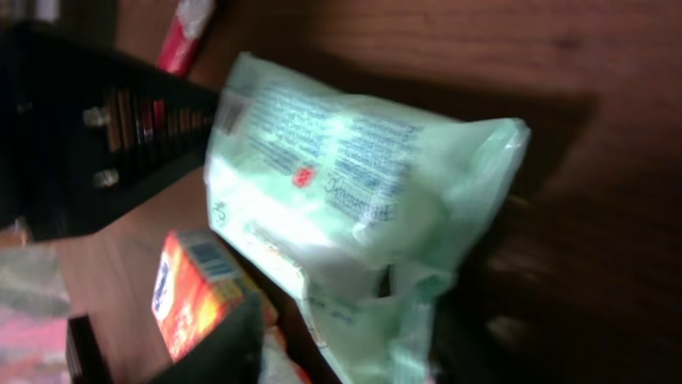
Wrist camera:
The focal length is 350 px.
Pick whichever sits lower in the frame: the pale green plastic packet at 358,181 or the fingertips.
The fingertips.

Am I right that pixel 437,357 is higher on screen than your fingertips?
No.

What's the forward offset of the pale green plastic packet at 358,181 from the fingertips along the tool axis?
~0.006 m.

